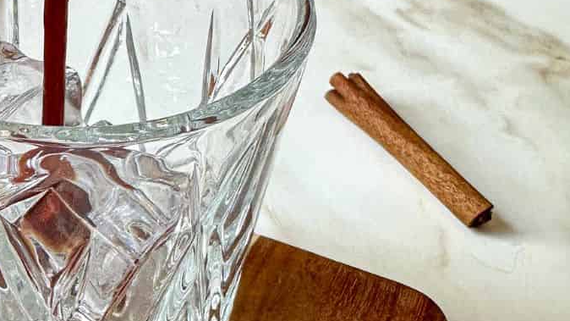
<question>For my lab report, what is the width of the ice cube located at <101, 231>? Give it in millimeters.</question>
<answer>30 mm</answer>
